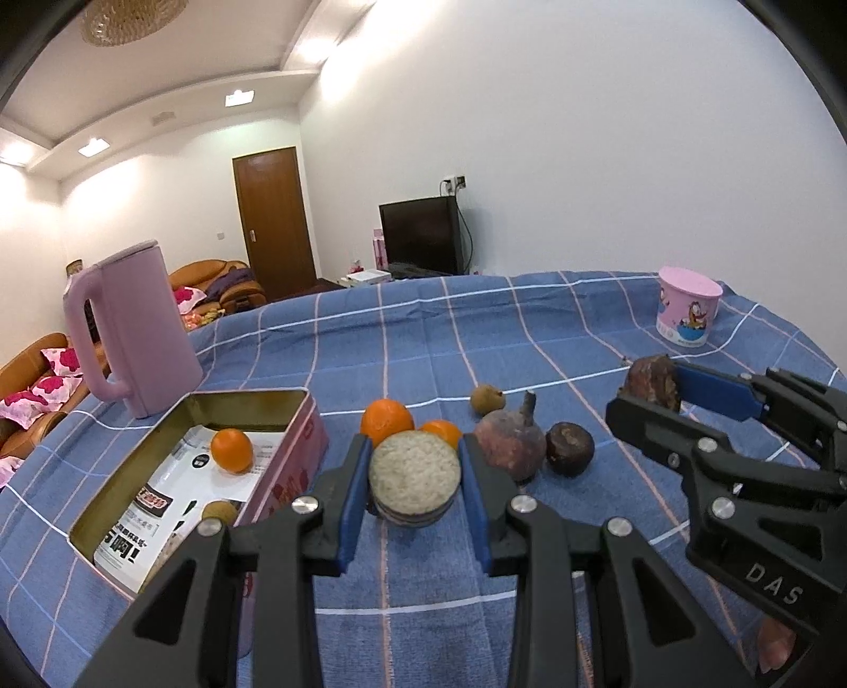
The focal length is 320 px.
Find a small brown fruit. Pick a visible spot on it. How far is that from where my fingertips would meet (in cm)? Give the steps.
Where the fingertips would meet: at (413, 445), depth ≈ 13.1 cm
Small brown fruit: at (486, 400), depth ≈ 25.8 cm
Forward = object depth − fingertip depth = 25.8 − 13.1 = 12.7 cm
Right of the fingertips ≈ 5.9 cm
Down from the fingertips ≈ -0.3 cm
Distance = √(forward² + right² + down²) = √(12.7² + 5.9² + (-0.3)²) = 14.0 cm
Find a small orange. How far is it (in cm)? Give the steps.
Location: (386, 416)
Edges: (360, 431), (407, 409)
Size in pixels = √((407 − 360)² + (431 − 409)²) = 52 px
Physical size ≈ 3.6 cm
Depth = focal length × physical size ÷ size in pixels = 320 × 3.6 ÷ 52 = 22.2 cm
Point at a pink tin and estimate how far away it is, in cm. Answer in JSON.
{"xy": [689, 297], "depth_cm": 28.8}
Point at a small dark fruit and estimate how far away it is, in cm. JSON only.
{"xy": [569, 443], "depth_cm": 19.1}
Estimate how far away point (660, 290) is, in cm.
34.2
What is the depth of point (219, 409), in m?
0.268
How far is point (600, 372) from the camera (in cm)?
29.5
